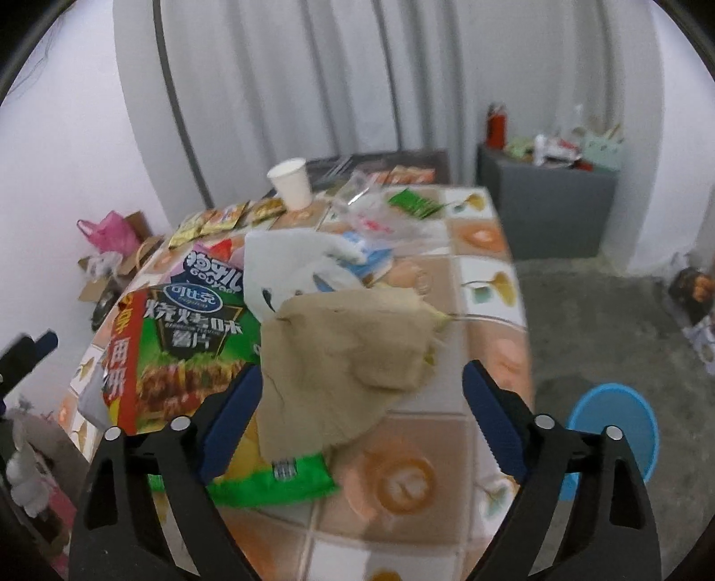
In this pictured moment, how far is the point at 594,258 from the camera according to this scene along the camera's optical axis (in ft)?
3.02

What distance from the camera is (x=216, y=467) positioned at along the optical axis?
0.06 meters

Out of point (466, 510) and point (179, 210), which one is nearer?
point (466, 510)

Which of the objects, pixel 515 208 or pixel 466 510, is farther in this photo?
pixel 515 208

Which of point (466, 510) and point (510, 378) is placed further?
point (510, 378)

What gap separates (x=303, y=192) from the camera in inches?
19.15

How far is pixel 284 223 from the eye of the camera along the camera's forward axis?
47.1 centimetres

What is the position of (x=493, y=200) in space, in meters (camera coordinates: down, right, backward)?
(-0.359, 0.486, -0.917)

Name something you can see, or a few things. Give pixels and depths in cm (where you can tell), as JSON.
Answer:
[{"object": "white plastic bag", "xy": [290, 263]}, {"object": "green chip bag", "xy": [187, 340]}, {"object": "green wrapper", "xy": [272, 482]}, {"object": "crumpled tan paper", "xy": [343, 352]}, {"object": "grey cabinet", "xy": [550, 201], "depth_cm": 82.8}, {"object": "blue bin", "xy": [629, 417]}]

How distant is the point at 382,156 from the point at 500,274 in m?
0.74

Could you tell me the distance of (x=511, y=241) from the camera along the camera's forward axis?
97.9 cm

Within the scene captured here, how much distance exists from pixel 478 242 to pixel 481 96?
95.1cm

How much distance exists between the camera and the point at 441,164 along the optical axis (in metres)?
0.73

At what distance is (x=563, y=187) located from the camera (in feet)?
2.54

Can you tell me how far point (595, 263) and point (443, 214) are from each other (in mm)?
1016

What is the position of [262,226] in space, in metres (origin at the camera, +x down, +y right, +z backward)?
(-0.130, -0.190, -0.482)

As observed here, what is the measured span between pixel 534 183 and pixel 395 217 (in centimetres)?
73.2

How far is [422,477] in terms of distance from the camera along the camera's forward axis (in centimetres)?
15.8
